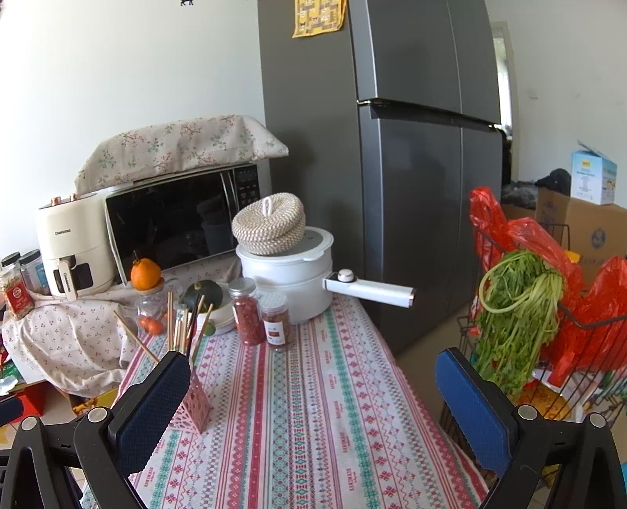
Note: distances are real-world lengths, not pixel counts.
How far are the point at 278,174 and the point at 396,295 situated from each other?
2.393ft

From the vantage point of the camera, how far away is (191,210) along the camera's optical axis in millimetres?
754

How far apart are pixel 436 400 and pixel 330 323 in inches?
17.63

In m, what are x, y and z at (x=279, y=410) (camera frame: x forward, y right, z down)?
(0.461, -0.062, 0.262)

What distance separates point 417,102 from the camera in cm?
68.0

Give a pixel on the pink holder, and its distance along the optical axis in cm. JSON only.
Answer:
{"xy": [198, 403], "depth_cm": 42.3}

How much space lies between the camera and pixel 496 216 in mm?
373

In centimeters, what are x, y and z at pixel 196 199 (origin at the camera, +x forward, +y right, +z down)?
(75.4, -33.3, -17.8)

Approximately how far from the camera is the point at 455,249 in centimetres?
101.7

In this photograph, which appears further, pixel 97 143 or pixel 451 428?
pixel 97 143

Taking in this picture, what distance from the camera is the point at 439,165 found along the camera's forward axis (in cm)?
81.5

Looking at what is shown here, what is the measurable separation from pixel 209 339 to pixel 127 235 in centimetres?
35.9

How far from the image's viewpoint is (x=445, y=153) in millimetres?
819

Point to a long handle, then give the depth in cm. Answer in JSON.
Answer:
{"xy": [377, 291], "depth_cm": 62.1}

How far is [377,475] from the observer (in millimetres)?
318

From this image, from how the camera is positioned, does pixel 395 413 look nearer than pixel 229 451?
No

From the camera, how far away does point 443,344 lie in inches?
39.36

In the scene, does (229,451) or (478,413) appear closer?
(478,413)

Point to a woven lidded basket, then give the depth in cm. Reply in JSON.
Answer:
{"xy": [270, 225], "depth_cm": 60.3}

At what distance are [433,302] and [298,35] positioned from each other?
106.2cm
